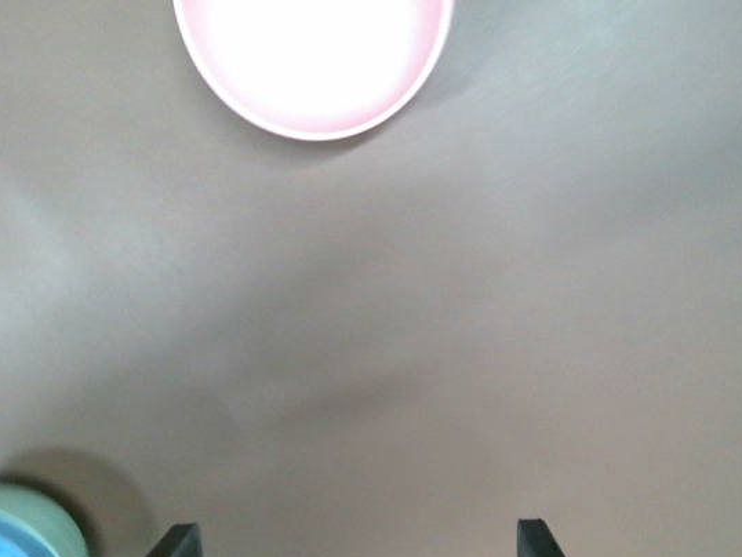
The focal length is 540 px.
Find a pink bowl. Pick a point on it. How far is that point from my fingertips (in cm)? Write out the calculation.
Where the fingertips would meet: pixel (362, 527), depth ≈ 16.4 cm
Pink bowl: pixel (315, 62), depth ≈ 30.6 cm
Forward = object depth - fingertip depth = 30.6 - 16.4 = 14.2 cm
Right of the fingertips ≈ -3.7 cm
Down from the fingertips ≈ -21.6 cm
Straight-line distance = sqrt(forward^2 + right^2 + down^2) = sqrt(14.2^2 + (-3.7)^2 + (-21.6)^2) = 26.1 cm
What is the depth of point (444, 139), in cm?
32.5
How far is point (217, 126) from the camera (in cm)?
32.7
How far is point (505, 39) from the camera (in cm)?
30.6
